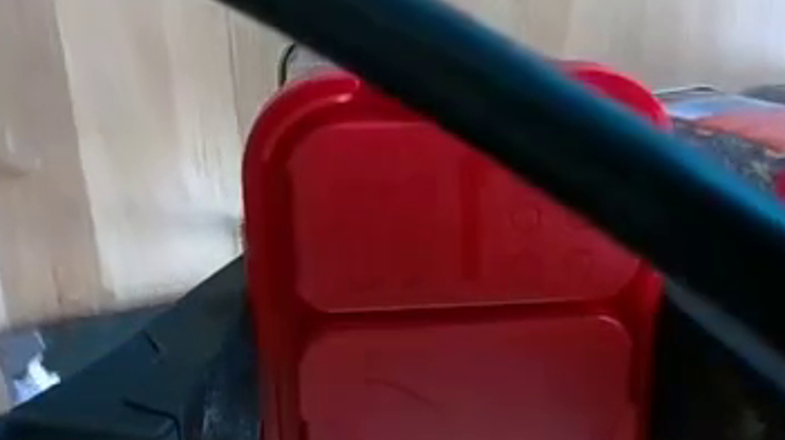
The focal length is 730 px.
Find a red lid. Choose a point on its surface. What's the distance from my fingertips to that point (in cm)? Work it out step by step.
Where the fingertips would meet: at (447, 269), depth ≈ 10.9 cm
Red lid: at (450, 302), depth ≈ 7.9 cm
Ahead = object depth - fingertip depth = 7.9 - 10.9 = -3.0 cm
Right of the fingertips ≈ -0.3 cm
Down from the fingertips ≈ -0.2 cm
Total distance = √(ahead² + right² + down²) = √((-3.0)² + (-0.3)² + (-0.2)²) = 3.0 cm
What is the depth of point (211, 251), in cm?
34.7
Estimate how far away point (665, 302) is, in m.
0.082
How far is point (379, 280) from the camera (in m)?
0.078
